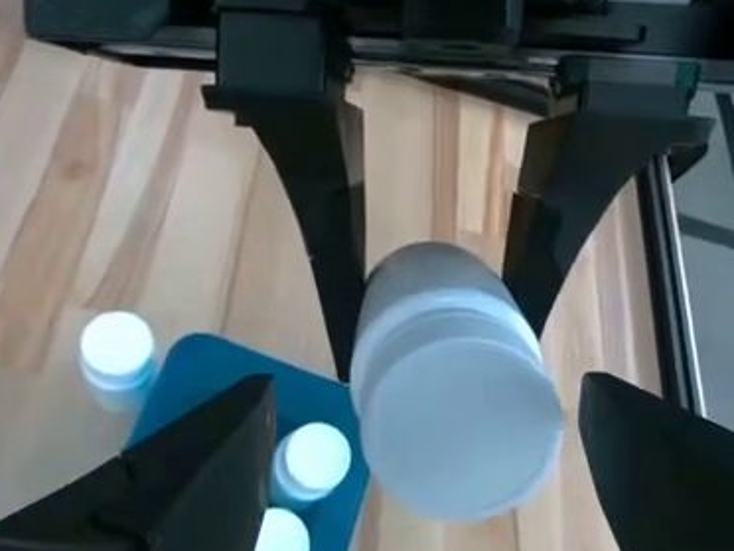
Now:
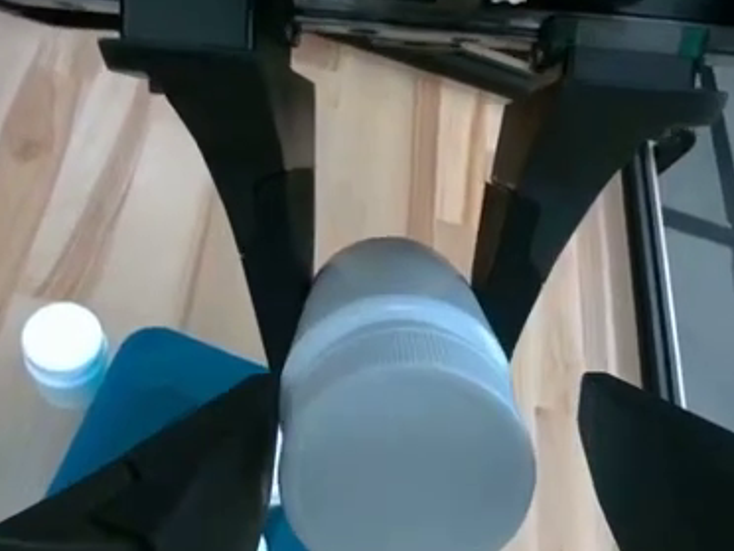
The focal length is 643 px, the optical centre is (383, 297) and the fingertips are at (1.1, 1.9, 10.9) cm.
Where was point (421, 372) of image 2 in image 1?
[471, 345]
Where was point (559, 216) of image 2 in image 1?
[577, 221]
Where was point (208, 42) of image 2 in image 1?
[290, 86]
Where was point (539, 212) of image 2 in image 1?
[561, 218]
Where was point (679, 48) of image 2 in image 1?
[676, 80]
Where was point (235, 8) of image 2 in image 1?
[310, 58]
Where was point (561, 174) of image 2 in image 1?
[578, 186]
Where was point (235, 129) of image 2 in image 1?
[308, 154]
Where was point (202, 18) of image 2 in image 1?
[284, 67]
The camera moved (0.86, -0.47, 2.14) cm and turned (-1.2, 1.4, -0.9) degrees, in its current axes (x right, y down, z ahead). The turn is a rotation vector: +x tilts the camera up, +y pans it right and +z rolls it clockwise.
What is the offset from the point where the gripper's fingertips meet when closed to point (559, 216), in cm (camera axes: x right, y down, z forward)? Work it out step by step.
Match in image 1: (577, 221)
Lens distortion: small, but the parallax is too slight for a reliable depth
Estimated depth ≈ 12.5 cm
Right of the camera = (x − centre x) × depth / focal length = (559 − 383) × 12.5 / 643 = 3.4 cm
Down from the camera = (y − centre y) × depth / focal length = (216 − 297) × 12.5 / 643 = -1.6 cm
Offset = (right, down, depth) − fingertips = (3.4, -1.6, 12.5) − (1.1, 1.9, 10.9) = (2.3, -3.5, 1.6) cm
Between the fingers? no
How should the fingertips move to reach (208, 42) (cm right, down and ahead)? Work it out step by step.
Match in image 1: (290, 86)
Lens distortion: small
With the camera's turn undone = (290, 86) rotated by (1.2, -1.4, 0.9) degrees = (277, 69)
Disparity in x = 277 − 208 = 69 px
Pixels from centre = 277 − 383 = -106 px
Depth = (focal length × move right − pixels from centre × move ahead) / disparity = (643 × 0.86 − (-106) × 2.14) / 69 = (552.98 − (-226.84)) / 69 = 779.82 / 69 = 11.3 cm
Right of the camera = (x − centre x) × depth / focal length = (208 − 383) × 11.3 / 643 = -3.1 cm
Down from the camera = (y − centre y) × depth / focal length = (42 − 297) × 11.3 / 643 = -4.5 cm
Offset = (right, down, depth) − fingertips = (-3.1, -4.5, 11.3) − (1.1, 1.9, 10.9) = (-4.2, -6.4, 0.4) cm
Between the fingers? no
